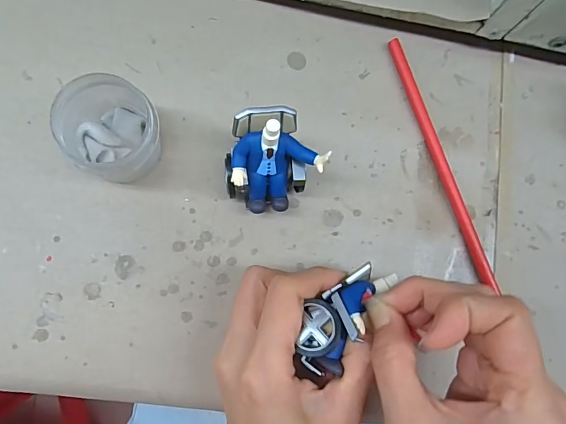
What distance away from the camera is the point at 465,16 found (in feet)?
0.871

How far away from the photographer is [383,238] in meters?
0.266

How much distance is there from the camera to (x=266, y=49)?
0.278 meters

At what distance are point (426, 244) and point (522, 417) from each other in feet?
0.430

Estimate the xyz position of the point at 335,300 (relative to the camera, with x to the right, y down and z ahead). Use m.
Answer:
(0.026, 0.044, 0.204)

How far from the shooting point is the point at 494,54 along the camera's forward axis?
0.297 m

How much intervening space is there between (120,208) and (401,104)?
0.652 feet

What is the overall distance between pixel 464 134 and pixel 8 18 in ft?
1.024

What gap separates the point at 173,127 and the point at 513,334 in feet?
0.705

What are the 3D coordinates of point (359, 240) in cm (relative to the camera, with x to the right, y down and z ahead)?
(4.9, 1.8, 26.4)

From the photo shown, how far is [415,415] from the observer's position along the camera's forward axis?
0.566 feet

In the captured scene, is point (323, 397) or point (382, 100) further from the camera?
point (382, 100)

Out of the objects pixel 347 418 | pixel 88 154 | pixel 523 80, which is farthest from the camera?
pixel 523 80

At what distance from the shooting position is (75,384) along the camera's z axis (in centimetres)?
22.8

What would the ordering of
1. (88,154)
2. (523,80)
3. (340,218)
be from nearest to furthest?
(88,154) < (340,218) < (523,80)

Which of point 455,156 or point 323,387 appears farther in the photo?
point 455,156

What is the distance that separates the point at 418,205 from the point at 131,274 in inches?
7.47

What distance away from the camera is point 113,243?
0.244 meters

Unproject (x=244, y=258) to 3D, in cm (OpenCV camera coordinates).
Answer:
(-2.4, 2.9, 25.3)

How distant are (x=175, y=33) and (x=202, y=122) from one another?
0.214 ft

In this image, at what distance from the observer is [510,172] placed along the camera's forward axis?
0.284 metres

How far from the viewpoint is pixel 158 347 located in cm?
23.8
